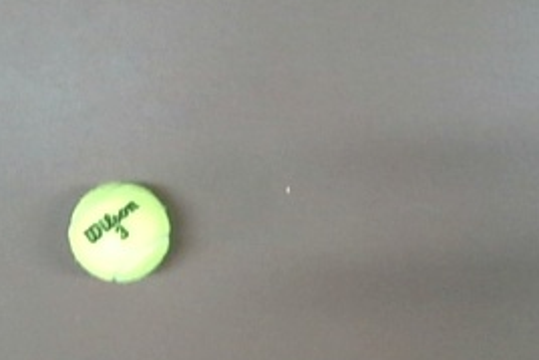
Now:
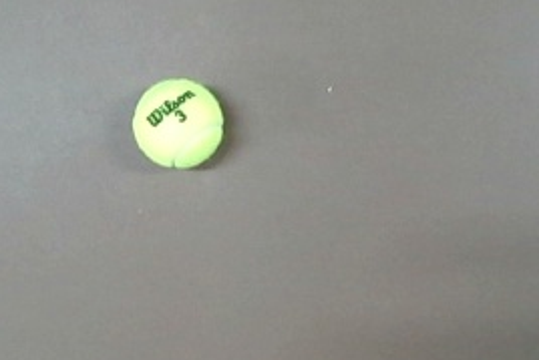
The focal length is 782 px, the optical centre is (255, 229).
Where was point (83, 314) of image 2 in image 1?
out of view
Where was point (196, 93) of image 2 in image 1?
[140, 204]
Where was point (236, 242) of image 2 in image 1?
[183, 351]
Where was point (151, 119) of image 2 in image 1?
[90, 234]
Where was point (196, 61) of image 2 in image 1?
[140, 155]
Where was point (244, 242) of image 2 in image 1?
[192, 351]
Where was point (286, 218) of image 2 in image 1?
[238, 326]
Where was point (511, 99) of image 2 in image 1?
[483, 203]
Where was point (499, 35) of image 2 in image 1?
[472, 134]
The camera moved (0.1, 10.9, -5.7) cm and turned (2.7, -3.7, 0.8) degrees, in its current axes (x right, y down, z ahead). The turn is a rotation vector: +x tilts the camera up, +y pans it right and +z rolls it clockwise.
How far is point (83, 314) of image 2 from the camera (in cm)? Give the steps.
Same point in image 1: out of view, so can't triangulate
Depth by eye ~ 65.4 cm
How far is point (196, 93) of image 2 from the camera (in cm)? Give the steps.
Same point in image 1: (140, 204)
Lens distortion: small
Corrected for the turn = (140, 204) rotated by (-2.7, 3.7, -0.8) degrees = (191, 242)
Parallax in y = 242 - 93 = 149 px
Pixels from centre = 242 - 229 = 13 px
Depth = (focal length * move down - pixels from centre * move ahead) / parallax = (782 * 10.9 - 13 * (-5.7)) / 149 = (8523.8 - (-74.1)) / 149 = 8597.9 / 149 = 57.7 cm
